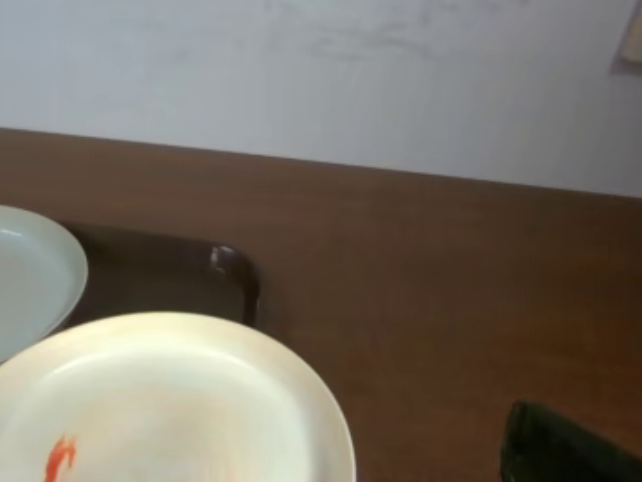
1. How far is the spot at pixel (x=103, y=9) from me, looking through this camera, in centimeters? A rough figure will do. Return JSON.
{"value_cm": 54}
2. What's the depth to the spot at pixel (x=250, y=454), in centimeters? A rough figure will do. Return JSON.
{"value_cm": 28}
3. From where this photo was taken, how far away is the spot at pixel (x=396, y=209), in centimeters? A rough figure will do. Return JSON.
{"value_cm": 57}
4. If I'm looking through this camera, how far away is the spot at pixel (x=272, y=272), in centimeters? A rough figure will do. Return JSON.
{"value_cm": 44}
5. What is the depth value of the spot at pixel (x=62, y=49), in centimeters? A rough figure will do. Return JSON.
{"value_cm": 55}
6. Depth to the spot at pixel (x=364, y=141), please. (Unit: centimeters) A rough figure will do. Return JSON.
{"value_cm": 63}
7. Need depth of the spot at pixel (x=49, y=234) from the camera. (Unit: centimeters) A rough figure will do. Return JSON.
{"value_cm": 40}
